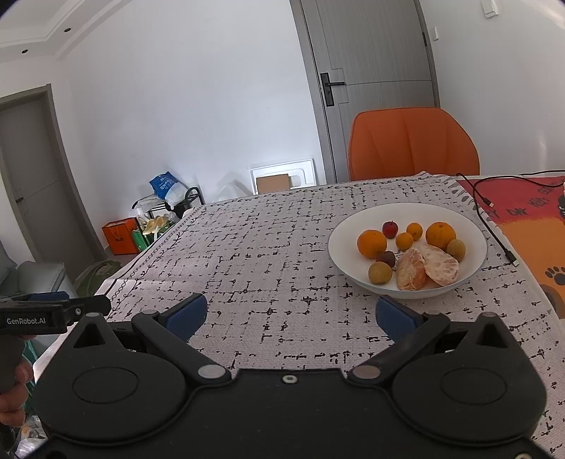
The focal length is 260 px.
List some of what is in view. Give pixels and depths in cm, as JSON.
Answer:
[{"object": "tablecloth", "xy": [268, 254], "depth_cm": 40.8}, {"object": "shallow white ceramic bowl", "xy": [473, 226], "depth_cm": 29.1}]

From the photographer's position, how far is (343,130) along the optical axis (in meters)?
1.68

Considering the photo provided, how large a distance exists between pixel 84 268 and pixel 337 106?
111.48 inches

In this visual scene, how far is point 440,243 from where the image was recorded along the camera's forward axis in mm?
299

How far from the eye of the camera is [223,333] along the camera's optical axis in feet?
0.91

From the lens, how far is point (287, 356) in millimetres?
234

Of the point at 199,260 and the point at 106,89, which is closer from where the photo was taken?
the point at 199,260

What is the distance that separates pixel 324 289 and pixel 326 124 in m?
1.59

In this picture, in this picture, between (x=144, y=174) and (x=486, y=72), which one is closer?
(x=486, y=72)

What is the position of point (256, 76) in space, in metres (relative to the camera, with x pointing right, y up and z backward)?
(-0.228, 1.077, -1.571)

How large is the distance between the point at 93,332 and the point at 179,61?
83.91 inches

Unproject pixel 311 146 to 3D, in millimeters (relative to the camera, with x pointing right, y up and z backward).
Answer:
(150, 602, -1769)

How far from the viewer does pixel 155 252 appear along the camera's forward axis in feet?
1.65

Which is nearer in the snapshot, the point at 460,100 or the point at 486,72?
the point at 486,72

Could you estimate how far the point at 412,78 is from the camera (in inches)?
55.65

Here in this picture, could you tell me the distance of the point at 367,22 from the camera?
4.172 ft

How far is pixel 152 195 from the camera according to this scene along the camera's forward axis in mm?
1962

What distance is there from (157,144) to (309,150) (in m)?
1.25
